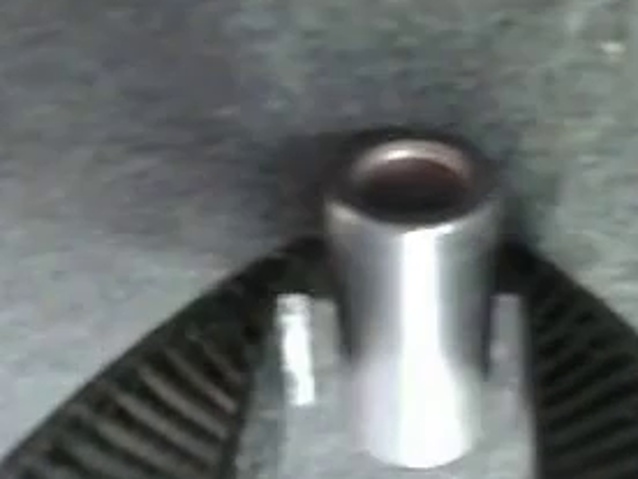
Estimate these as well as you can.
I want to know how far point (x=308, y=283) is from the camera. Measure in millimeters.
129 millimeters
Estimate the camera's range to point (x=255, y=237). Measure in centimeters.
15 centimeters
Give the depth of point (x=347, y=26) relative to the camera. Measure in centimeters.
12 centimeters
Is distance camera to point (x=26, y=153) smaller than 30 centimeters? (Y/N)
Y
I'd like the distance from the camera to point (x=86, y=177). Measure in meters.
0.15 meters
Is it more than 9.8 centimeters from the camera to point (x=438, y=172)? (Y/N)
Y
